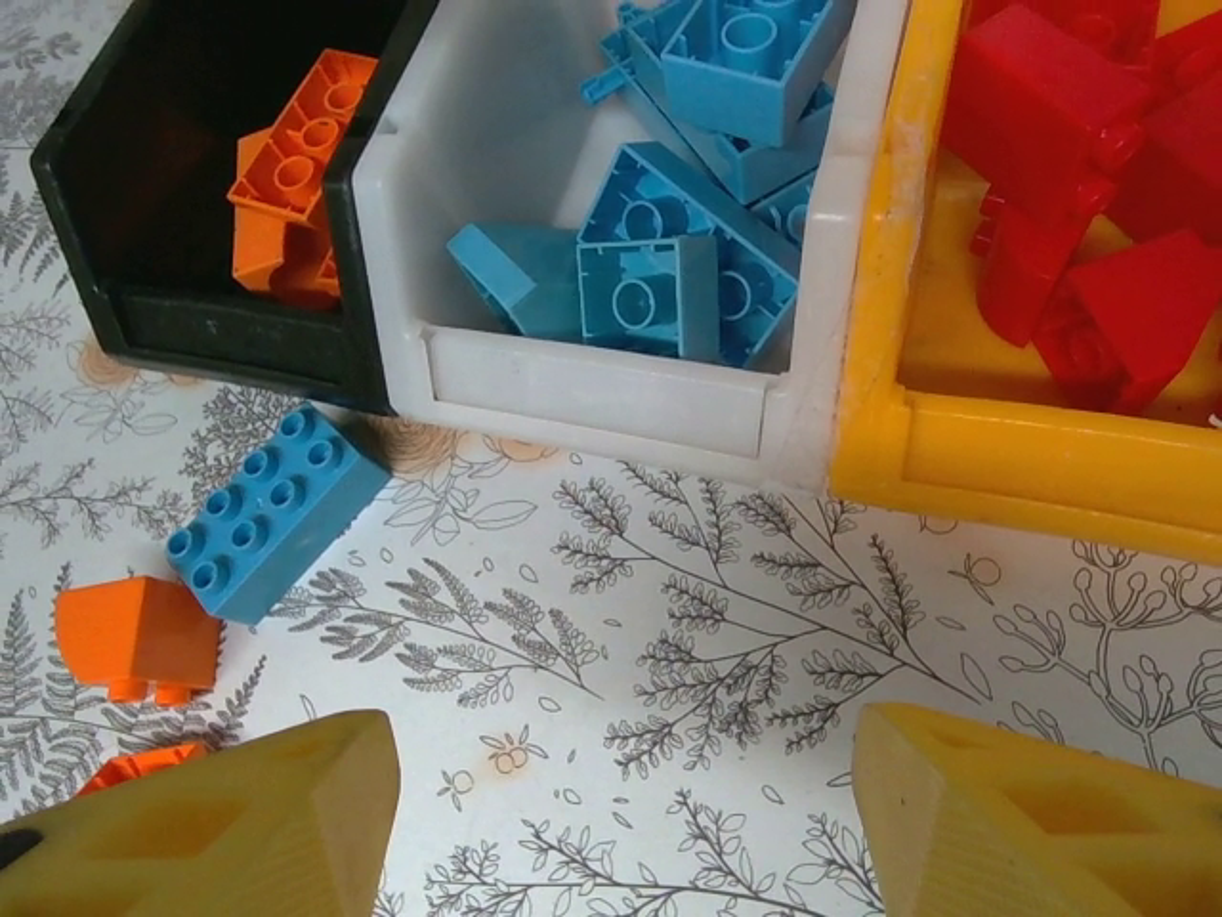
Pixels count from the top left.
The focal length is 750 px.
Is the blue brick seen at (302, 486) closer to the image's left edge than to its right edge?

yes

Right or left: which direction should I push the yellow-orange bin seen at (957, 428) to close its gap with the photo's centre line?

left

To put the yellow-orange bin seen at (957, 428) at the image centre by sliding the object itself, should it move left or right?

left

